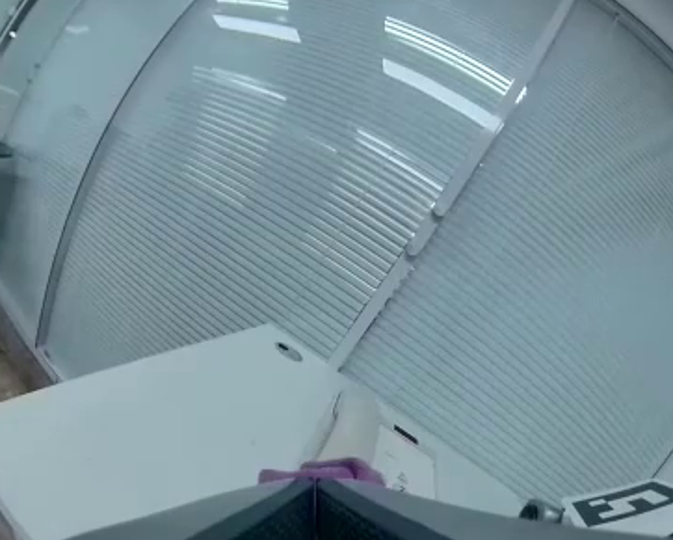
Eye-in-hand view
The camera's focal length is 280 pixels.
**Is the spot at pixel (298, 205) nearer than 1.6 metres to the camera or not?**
yes

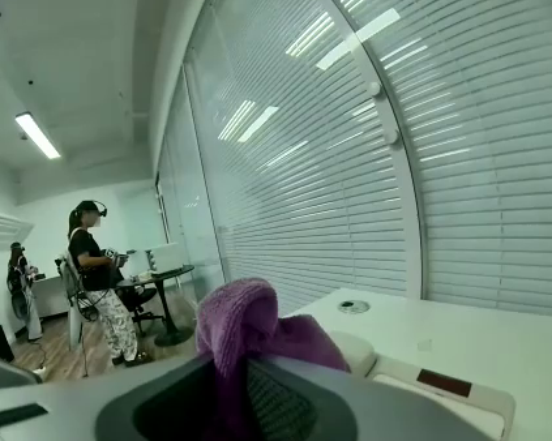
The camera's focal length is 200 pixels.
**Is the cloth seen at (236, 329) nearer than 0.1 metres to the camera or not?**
yes

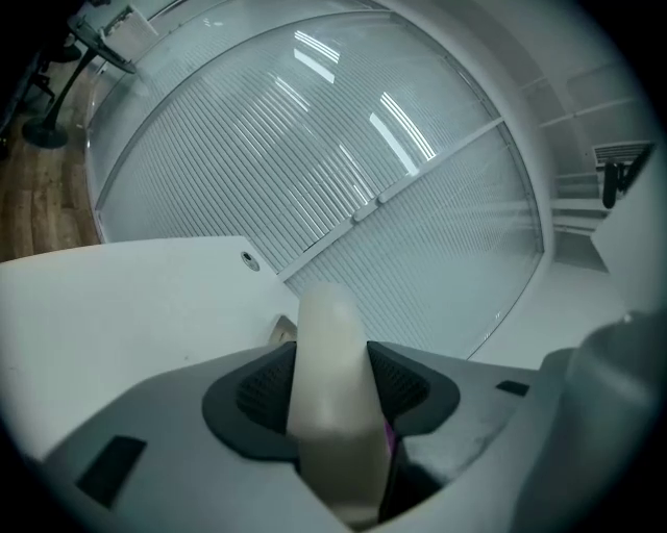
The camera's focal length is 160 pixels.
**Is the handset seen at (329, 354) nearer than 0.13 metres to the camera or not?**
yes

